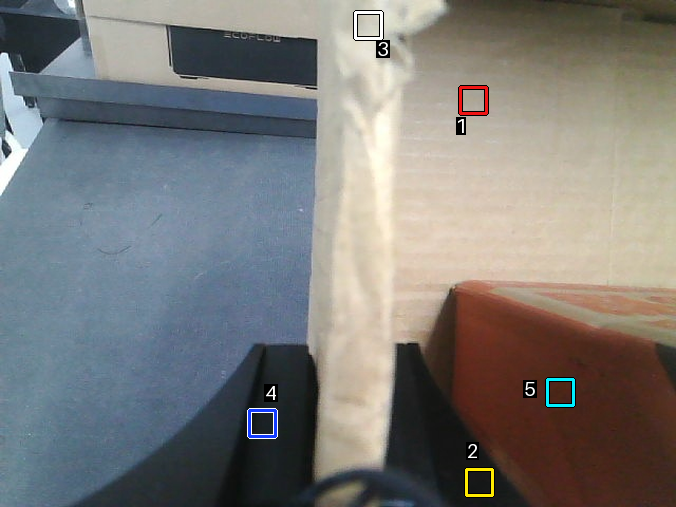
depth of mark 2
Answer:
6.7 cm.
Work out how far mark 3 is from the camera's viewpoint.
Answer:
7.4 cm.
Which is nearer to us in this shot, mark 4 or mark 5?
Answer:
Mark 4.
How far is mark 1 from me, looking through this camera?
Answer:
25.0 cm.
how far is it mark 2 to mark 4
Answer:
3.4 cm.
